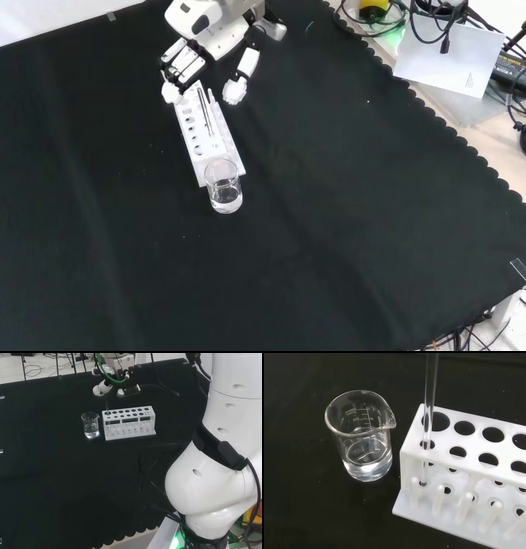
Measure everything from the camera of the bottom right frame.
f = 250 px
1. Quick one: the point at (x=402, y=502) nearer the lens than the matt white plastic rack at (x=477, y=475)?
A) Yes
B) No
B
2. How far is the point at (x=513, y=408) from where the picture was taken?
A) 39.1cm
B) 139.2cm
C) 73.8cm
A
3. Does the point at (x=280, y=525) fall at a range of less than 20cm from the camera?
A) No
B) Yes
A
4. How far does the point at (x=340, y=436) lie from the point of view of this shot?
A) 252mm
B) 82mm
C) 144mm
A
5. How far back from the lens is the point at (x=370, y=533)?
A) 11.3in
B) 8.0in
A
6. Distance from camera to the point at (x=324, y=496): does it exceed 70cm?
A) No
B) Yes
A
